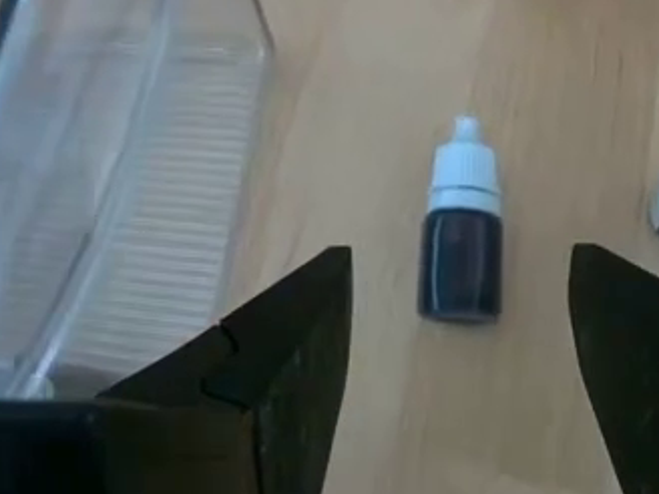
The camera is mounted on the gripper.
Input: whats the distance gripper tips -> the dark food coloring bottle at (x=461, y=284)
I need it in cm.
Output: 3.4
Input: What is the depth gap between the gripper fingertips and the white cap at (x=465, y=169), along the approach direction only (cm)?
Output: 4.6
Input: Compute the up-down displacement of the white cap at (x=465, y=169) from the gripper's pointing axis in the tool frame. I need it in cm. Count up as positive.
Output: +0.3
